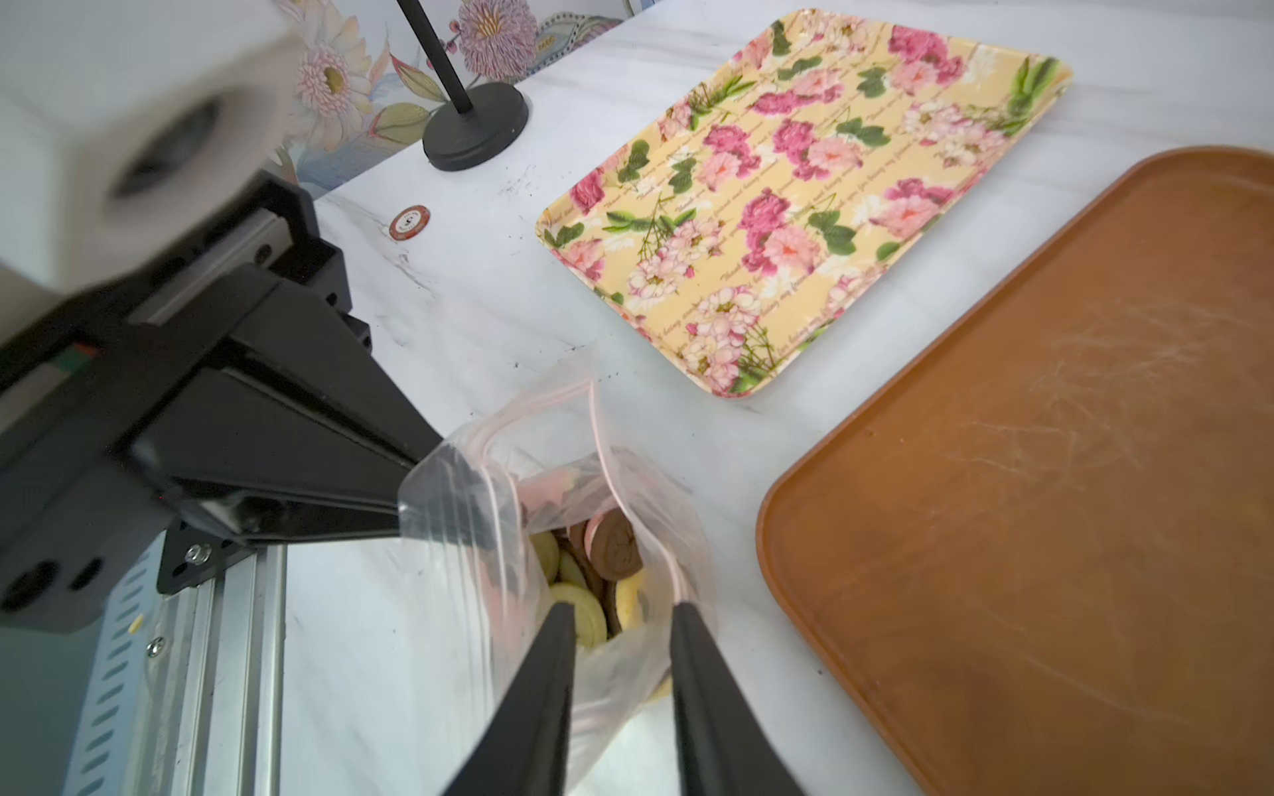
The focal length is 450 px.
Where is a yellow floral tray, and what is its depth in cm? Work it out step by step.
Pixel: (750, 213)
Endpoints: (629, 322), (934, 34)
Size in the image = sqrt((934 - 629)^2 + (322 - 34)^2) = 419 px
Real size: about 29.0 cm
Depth = focal length * real size / size in the image = 450 * 29.0 / 419 = 31.1 cm
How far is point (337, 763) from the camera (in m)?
0.207
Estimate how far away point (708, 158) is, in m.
0.331
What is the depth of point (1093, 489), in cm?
17.6
